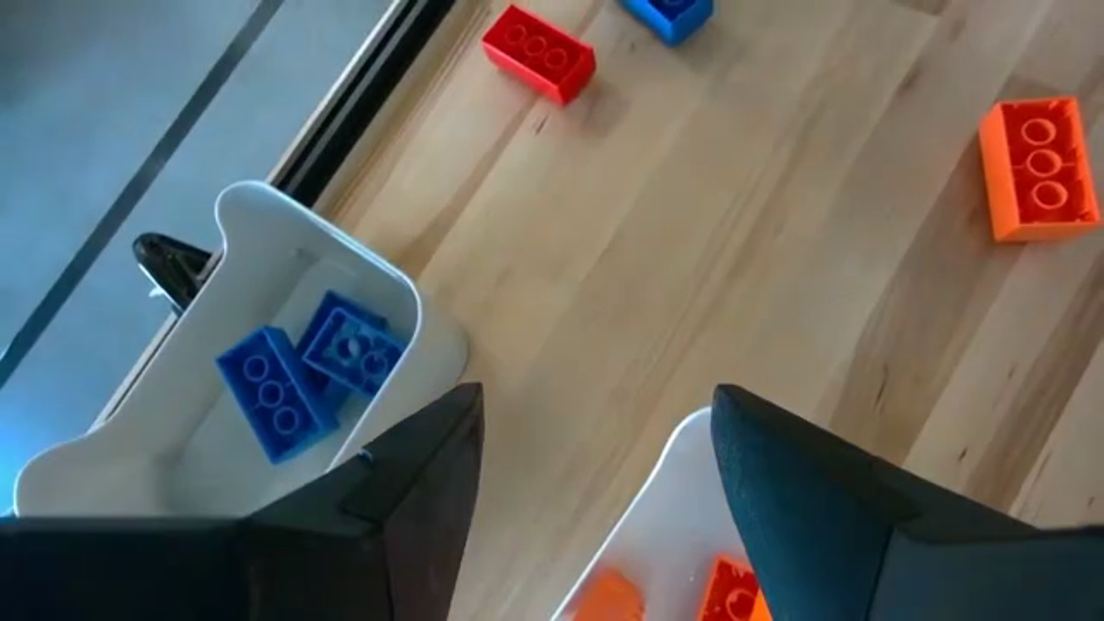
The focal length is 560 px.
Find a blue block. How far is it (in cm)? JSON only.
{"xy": [288, 414], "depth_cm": 29.2}
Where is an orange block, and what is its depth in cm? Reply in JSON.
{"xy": [1032, 130], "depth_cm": 26.3}
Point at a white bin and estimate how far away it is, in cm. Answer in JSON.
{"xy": [169, 459], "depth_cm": 33.3}
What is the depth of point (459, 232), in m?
0.338
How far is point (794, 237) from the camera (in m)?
0.294
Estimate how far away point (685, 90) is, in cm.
32.6
